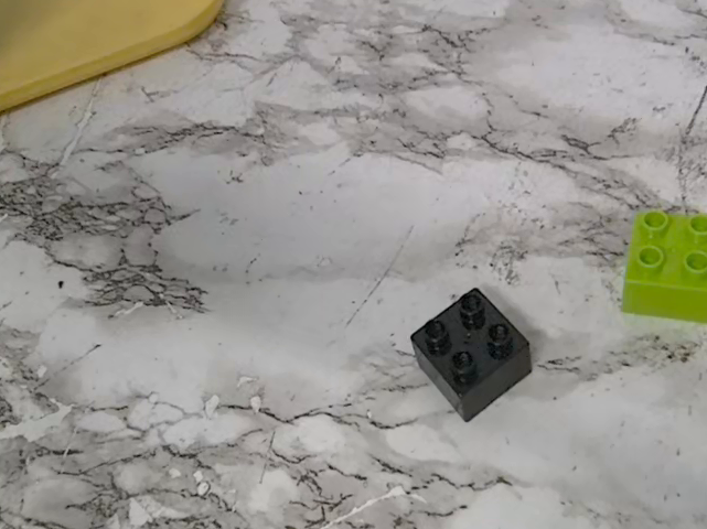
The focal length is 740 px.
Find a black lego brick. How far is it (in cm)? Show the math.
Pixel: (469, 344)
Edges: (441, 312), (503, 391)
Size in pixels = sqrt((503 - 441)^2 + (391 - 312)^2) = 100 px
Physical size ≈ 3.6 cm
Distance from the camera = focal length * physical size / size in pixels = 740 * 3.6 / 100 = 26.6 cm
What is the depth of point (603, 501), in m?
0.249
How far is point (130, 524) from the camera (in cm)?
28.0
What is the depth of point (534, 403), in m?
0.273
